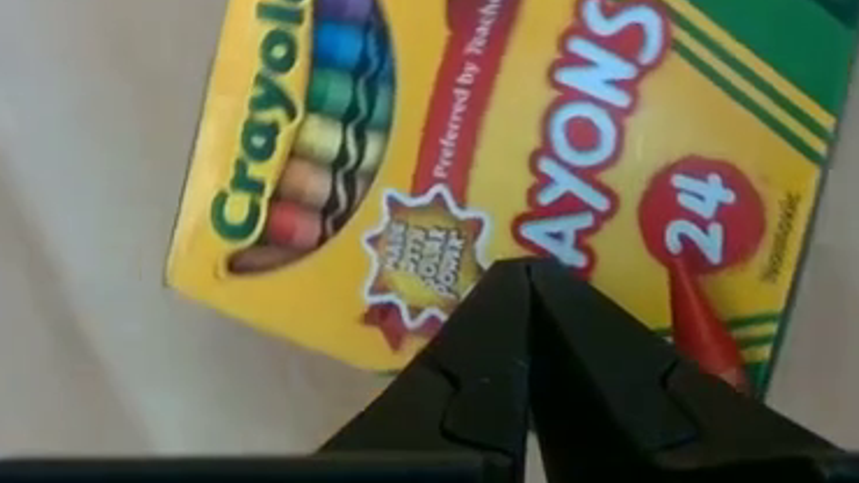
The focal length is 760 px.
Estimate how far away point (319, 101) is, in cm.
11.2
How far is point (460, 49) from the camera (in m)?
0.11
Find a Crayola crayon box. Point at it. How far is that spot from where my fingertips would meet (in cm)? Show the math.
Where the fingertips would meet: pixel (544, 303), depth ≈ 10.9 cm
Crayola crayon box: pixel (511, 133), depth ≈ 10.4 cm
Forward = object depth - fingertip depth = 10.4 - 10.9 = -0.5 cm
Right of the fingertips ≈ -0.5 cm
Down from the fingertips ≈ -2.4 cm
Straight-line distance = sqrt(forward^2 + right^2 + down^2) = sqrt((-0.5)^2 + (-0.5)^2 + (-2.4)^2) = 2.5 cm
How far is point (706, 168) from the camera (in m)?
0.10
